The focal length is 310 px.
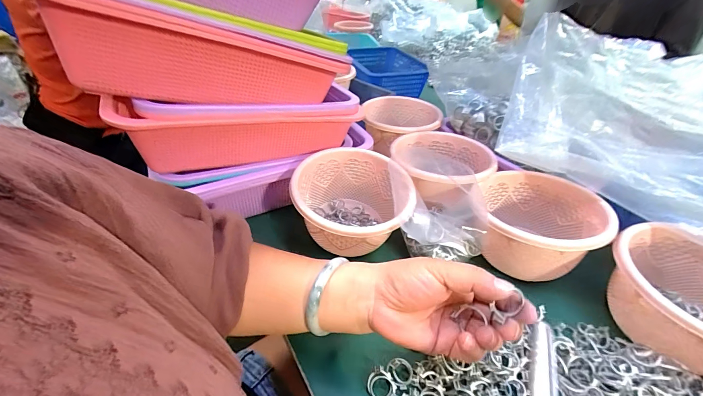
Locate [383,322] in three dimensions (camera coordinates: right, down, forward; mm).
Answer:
(25, 96, 241)

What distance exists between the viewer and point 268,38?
307mm

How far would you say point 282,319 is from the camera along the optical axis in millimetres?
271

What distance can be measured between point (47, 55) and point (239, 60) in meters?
0.715

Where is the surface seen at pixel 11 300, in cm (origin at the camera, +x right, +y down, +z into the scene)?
(-13.1, 3.9, 12.1)

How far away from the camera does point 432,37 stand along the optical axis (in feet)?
3.618

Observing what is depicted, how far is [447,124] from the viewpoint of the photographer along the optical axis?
0.558m

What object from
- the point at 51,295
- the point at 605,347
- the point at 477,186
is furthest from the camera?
the point at 477,186

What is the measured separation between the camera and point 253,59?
0.318m

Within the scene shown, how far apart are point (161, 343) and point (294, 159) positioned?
0.294 m

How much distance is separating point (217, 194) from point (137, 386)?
0.891 feet

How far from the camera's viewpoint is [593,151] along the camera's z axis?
1.199ft

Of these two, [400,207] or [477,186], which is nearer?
[400,207]

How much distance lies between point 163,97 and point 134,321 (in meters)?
0.242

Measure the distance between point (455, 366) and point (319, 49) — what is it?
13.58 inches

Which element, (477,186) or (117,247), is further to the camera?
(477,186)

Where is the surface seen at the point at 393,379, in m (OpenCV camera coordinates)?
(0.039, 0.167, 0.290)

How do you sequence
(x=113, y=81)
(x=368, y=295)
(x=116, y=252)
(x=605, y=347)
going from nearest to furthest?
(x=116, y=252)
(x=368, y=295)
(x=113, y=81)
(x=605, y=347)

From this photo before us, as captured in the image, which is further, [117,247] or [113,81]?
[113,81]

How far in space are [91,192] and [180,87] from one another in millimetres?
192

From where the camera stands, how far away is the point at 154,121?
1.016 ft

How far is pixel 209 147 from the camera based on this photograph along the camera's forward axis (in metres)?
0.366

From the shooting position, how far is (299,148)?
0.427m
